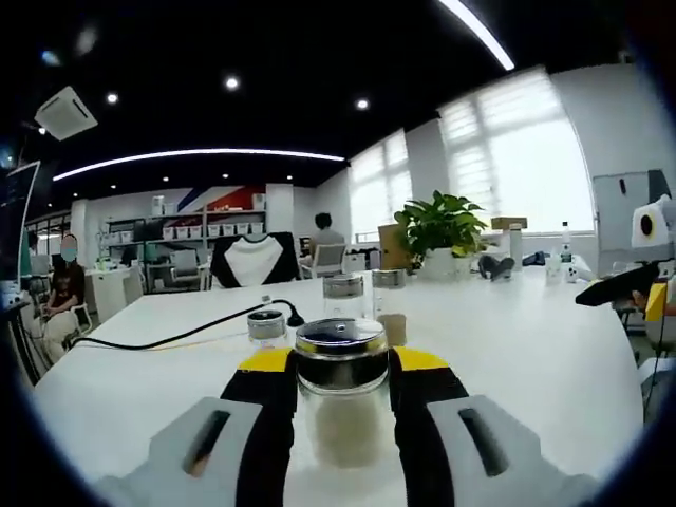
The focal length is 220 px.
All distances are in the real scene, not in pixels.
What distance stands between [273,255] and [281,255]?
4.6 cm

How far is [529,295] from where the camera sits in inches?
18.03

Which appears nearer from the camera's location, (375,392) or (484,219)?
(375,392)

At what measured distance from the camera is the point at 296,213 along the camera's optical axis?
17.470ft

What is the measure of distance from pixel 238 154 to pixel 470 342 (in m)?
4.877

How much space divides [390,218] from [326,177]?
2403 mm

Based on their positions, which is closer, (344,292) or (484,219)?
(344,292)

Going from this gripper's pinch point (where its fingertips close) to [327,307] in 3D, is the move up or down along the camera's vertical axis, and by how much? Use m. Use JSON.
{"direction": "down", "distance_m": 0.023}

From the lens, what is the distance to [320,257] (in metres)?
2.688

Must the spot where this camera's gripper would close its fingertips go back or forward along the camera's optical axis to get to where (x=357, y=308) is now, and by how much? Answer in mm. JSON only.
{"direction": "forward", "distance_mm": 164}

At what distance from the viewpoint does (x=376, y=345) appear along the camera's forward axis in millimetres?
94

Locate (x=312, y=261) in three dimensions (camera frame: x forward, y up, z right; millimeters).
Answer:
(2755, -120, -414)

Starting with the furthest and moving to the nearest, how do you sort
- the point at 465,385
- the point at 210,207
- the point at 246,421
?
the point at 210,207
the point at 465,385
the point at 246,421

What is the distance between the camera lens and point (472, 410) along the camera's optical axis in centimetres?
4.7

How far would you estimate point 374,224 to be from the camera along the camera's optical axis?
12.536 ft

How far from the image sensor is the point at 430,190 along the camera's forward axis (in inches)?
105.45

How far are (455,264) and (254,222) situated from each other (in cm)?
470.4

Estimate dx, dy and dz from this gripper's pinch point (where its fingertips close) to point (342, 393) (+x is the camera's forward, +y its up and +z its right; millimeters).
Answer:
(-39, -13, 1)

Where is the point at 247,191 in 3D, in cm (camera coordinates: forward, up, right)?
(482.1, 143.5, -233.3)

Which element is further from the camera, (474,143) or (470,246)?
(474,143)

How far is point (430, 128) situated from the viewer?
8.250ft

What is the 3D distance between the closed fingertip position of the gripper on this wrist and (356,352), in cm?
3.7

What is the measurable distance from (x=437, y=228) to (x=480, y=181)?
6.096 ft

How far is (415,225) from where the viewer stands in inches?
35.65

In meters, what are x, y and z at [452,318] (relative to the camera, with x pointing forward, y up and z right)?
(0.415, -0.141, 0.226)

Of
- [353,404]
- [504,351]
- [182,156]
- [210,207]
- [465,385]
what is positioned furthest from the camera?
[210,207]

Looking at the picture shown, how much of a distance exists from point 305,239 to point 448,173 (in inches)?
87.28
